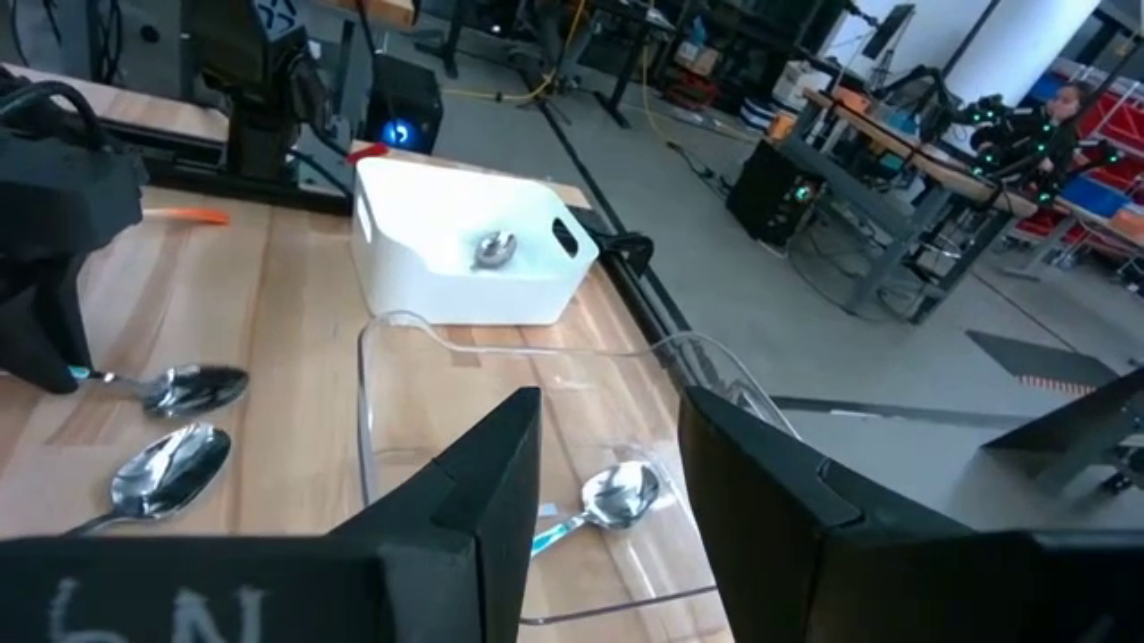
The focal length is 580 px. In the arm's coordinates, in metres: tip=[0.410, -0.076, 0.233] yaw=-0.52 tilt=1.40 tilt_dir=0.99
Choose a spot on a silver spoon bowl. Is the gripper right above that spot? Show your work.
Silver spoon bowl: pixel (165, 475)
Going straight down, the gripper lands: below the image
Error right in the image ≈ -0.151 m
Error up in the image ≈ 0.120 m
Image right, in the arm's axes = (cos(yaw), sin(yaw)) = (cos(-0.52), sin(-0.52)) = (0.868, -0.497)
Image up, in the arm's axes = (-sin(yaw), cos(yaw)) = (0.497, 0.868)
Move = error right * image right + error up * image up = -0.151 * (0.868, -0.497) + 0.120 * (0.497, 0.868) = (-0.071, 0.179) m
Goal = tip + move = (0.410, -0.076) + (-0.071, 0.179) = (0.339, 0.103) m
Distance to move = sqrt((-0.071)^2 + 0.179^2) = 0.193 m
Lined up (within 0.02 m)? 0.193 >= 0.02, so no
